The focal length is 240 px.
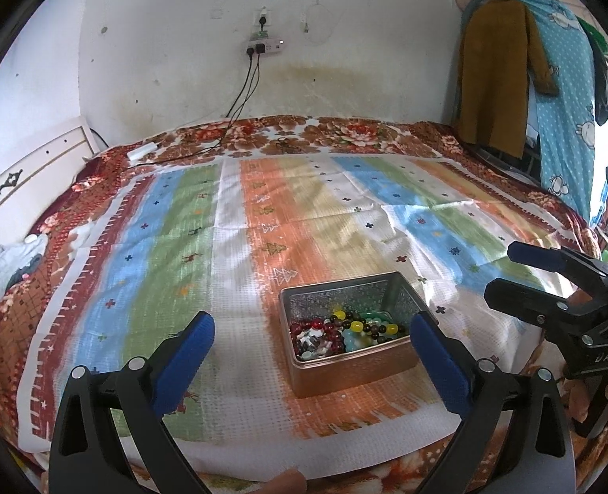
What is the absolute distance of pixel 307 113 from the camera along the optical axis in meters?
1.070

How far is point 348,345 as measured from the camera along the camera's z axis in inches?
9.35

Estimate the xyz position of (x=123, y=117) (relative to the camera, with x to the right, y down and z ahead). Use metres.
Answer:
(-0.890, -0.633, 0.814)

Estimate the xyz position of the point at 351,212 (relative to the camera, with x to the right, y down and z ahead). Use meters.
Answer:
(0.100, -0.073, 0.499)

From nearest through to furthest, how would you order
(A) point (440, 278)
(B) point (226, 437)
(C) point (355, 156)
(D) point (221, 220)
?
(B) point (226, 437) → (A) point (440, 278) → (D) point (221, 220) → (C) point (355, 156)

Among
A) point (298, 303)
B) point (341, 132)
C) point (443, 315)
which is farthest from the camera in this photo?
point (341, 132)

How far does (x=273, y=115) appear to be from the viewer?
40.51 inches

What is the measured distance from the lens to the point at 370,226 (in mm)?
464

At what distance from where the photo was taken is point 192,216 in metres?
0.473

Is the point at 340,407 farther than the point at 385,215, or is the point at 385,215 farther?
the point at 385,215

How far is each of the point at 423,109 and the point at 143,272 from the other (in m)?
1.530

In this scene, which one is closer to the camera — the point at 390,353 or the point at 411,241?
the point at 390,353

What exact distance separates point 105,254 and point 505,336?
0.682m

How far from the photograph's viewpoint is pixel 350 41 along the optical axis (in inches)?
33.65

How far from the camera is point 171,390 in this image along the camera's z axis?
0.212 feet

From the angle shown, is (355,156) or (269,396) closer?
(269,396)

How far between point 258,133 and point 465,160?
1003mm

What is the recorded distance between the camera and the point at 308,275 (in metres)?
0.352

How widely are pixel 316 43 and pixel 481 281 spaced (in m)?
1.163

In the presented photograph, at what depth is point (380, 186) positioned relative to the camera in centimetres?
62.3

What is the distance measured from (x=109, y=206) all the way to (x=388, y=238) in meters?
0.716

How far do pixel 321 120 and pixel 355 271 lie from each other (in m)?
0.922

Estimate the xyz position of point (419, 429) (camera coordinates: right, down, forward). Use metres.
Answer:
(0.095, 0.154, 0.143)
